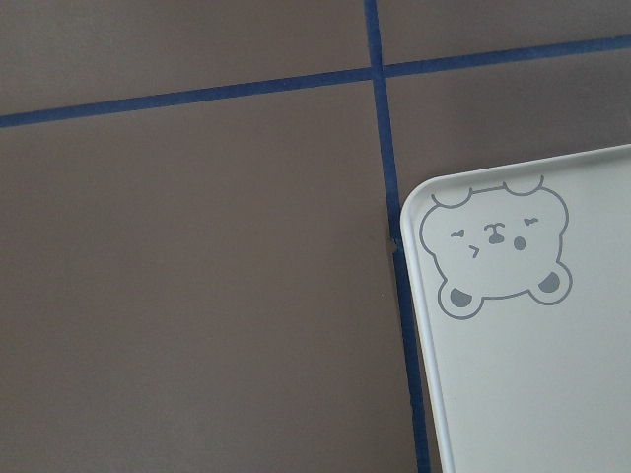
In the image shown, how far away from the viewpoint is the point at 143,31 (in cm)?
36.4

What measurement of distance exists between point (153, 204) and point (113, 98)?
91 mm

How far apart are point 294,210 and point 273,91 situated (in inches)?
3.75

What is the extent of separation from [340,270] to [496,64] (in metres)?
0.200

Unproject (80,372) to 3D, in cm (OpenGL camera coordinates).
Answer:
(-18.8, -10.7, -36.6)

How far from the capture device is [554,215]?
0.348 metres

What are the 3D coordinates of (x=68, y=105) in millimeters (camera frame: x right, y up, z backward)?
(-198, 107, -366)

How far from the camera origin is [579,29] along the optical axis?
35.2cm

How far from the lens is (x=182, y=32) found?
1.191 feet

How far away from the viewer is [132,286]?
1.196 ft

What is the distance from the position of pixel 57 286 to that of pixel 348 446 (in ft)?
0.864

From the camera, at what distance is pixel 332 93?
0.358 meters

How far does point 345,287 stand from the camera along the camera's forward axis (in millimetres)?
357

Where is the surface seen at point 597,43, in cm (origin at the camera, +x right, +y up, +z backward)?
(21.7, 15.1, -35.1)

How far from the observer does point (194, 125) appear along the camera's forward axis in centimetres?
36.3

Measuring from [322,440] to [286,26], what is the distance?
32.6 centimetres

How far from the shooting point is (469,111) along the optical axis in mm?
354

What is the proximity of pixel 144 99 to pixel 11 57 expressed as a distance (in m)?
0.116
